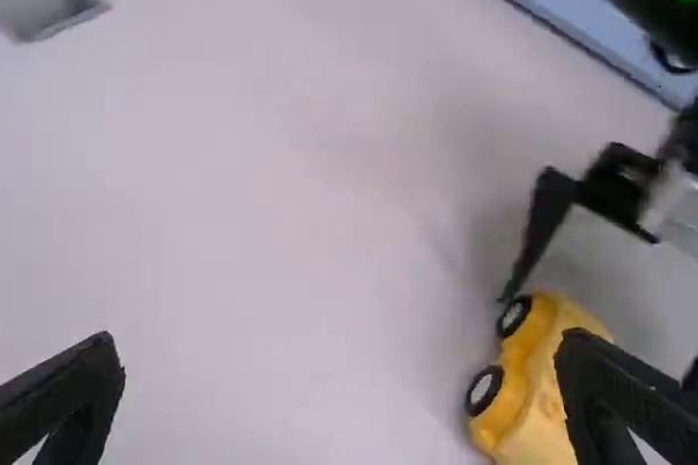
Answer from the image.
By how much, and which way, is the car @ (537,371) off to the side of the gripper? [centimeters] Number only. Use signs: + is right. 9.5
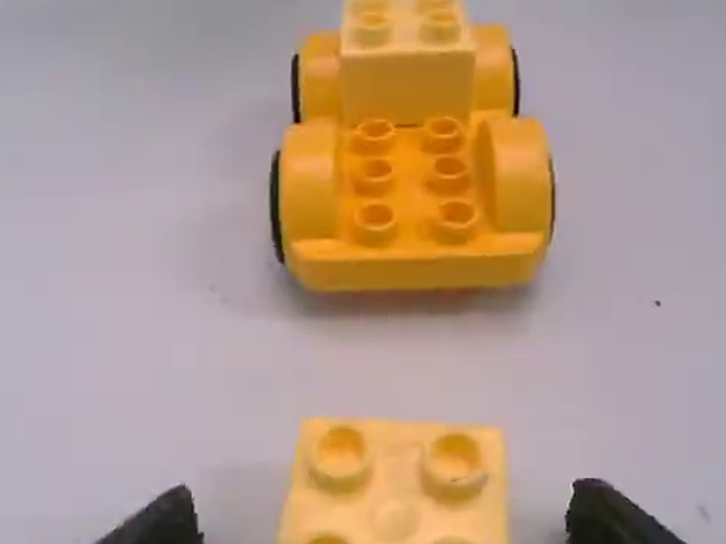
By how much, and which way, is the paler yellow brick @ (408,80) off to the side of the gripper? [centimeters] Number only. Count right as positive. 0.5
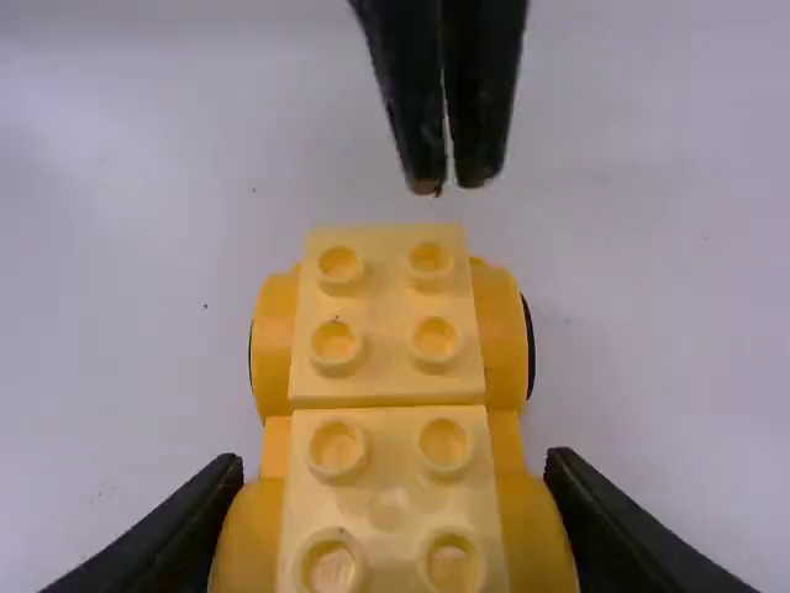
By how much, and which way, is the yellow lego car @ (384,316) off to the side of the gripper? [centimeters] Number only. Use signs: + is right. -0.3
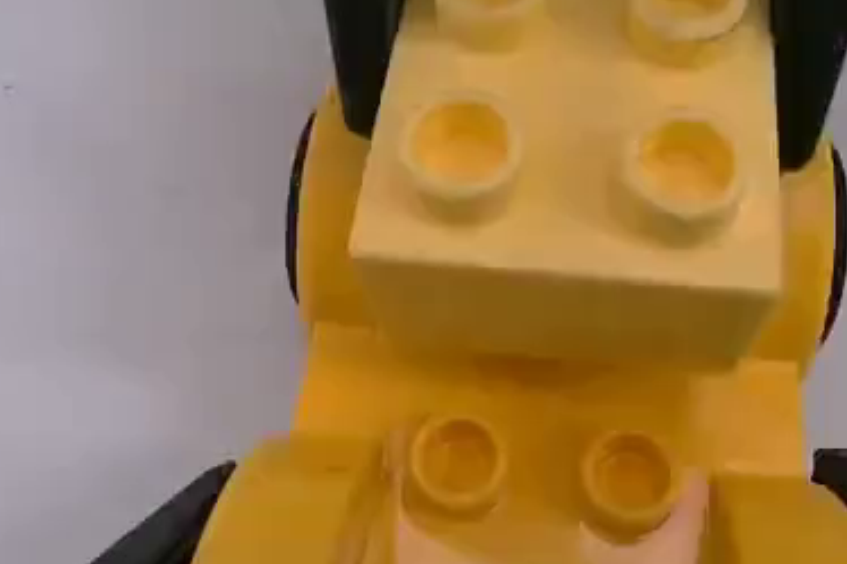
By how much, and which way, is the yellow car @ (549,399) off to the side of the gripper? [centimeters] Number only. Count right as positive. 0.2
